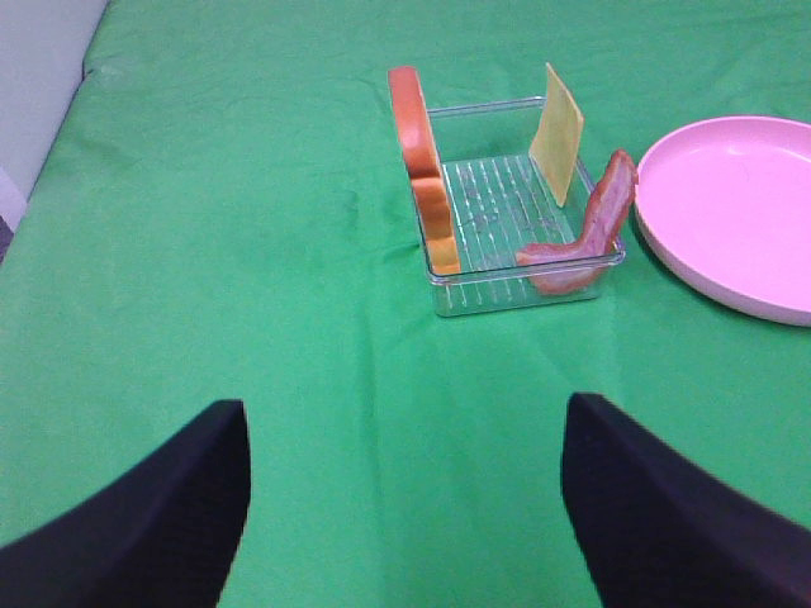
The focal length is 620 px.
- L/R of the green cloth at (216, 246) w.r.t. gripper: Left.
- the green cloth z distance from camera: 502 mm.
